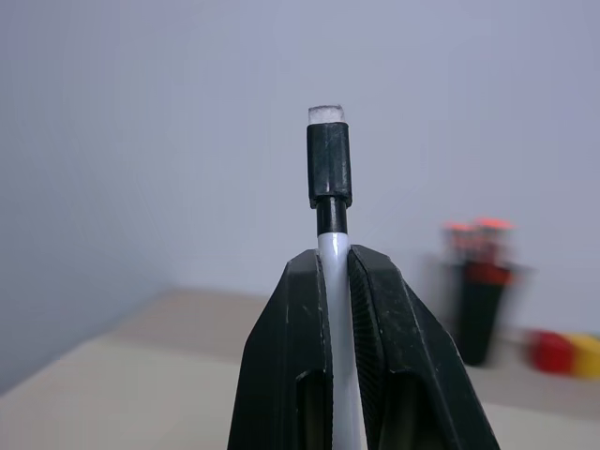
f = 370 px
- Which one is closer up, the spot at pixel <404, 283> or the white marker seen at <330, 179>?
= spot at pixel <404, 283>
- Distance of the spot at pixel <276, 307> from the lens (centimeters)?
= 7
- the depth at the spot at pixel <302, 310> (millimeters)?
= 68
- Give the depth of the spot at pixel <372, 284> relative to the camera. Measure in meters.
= 0.07
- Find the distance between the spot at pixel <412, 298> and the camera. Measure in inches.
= 3
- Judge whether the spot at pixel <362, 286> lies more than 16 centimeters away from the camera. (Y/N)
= N.
